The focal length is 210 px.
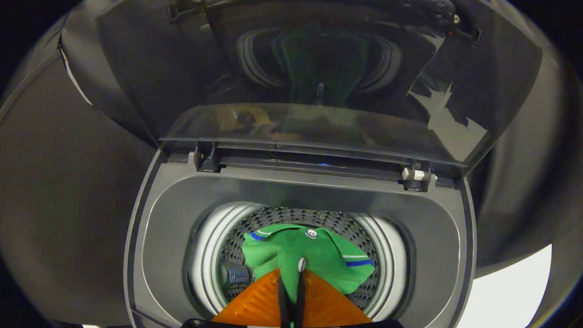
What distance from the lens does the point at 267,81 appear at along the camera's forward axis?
14.8 centimetres

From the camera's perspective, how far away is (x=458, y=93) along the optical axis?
0.381 feet

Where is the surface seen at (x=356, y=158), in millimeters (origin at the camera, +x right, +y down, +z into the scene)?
(64, -8, 204)

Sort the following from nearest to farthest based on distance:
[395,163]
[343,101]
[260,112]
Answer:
[343,101] < [260,112] < [395,163]

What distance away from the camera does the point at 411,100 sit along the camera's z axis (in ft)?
0.453

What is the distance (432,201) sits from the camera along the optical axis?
177mm

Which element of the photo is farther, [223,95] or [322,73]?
[223,95]

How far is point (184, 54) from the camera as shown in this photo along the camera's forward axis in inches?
5.02

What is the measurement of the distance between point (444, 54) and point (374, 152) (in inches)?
4.96

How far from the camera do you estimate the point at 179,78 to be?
0.486 ft

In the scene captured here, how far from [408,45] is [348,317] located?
181 mm

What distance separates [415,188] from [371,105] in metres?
0.109

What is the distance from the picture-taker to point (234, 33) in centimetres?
11.4

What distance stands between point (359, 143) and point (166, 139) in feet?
0.680

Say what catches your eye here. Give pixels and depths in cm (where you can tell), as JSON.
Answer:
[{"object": "washing machine", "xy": [169, 236], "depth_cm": 21.0}, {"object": "green garment", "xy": [310, 254]}, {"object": "lid", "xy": [318, 67], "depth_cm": 13.3}]

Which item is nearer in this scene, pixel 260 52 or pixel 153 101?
pixel 260 52

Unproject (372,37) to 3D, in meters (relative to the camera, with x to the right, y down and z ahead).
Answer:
(0.049, -0.093, 0.104)

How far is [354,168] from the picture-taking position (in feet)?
0.699
